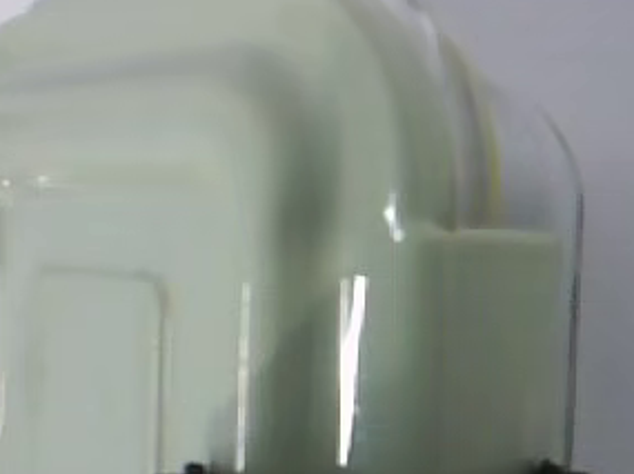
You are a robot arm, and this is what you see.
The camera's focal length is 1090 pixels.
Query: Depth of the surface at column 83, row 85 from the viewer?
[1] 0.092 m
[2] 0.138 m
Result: [2] 0.138 m
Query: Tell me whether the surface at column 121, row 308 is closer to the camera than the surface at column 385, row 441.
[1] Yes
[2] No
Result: [2] No
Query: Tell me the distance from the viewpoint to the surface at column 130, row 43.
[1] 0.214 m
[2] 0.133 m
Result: [2] 0.133 m
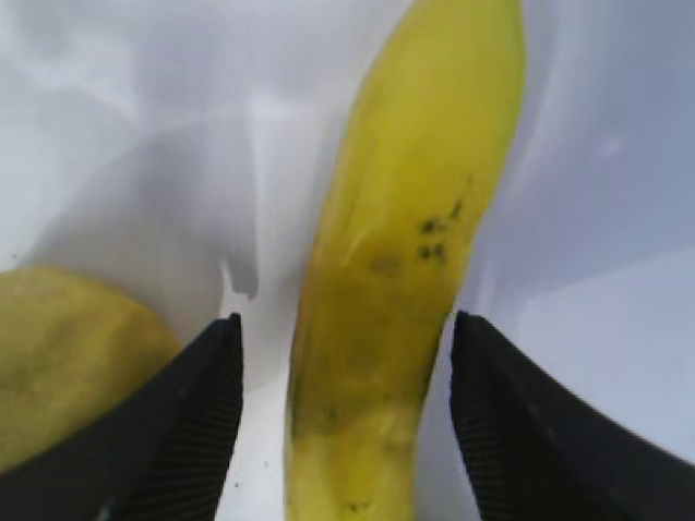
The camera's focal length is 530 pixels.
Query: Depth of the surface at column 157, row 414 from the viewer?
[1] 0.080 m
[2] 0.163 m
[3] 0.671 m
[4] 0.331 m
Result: [1] 0.080 m
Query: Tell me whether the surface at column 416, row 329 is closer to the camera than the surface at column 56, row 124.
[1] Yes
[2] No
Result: [1] Yes
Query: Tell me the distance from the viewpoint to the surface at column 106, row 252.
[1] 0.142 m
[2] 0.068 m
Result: [1] 0.142 m
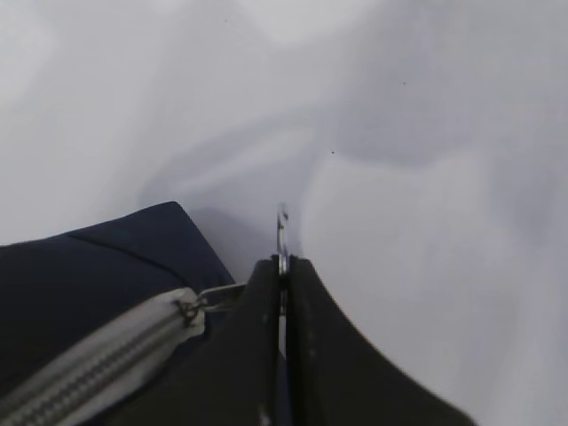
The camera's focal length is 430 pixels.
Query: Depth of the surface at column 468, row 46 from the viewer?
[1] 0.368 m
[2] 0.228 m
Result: [2] 0.228 m
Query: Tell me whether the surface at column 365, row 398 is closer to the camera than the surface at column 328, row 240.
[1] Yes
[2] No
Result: [1] Yes
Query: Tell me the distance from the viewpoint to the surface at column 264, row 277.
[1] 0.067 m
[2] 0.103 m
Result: [2] 0.103 m
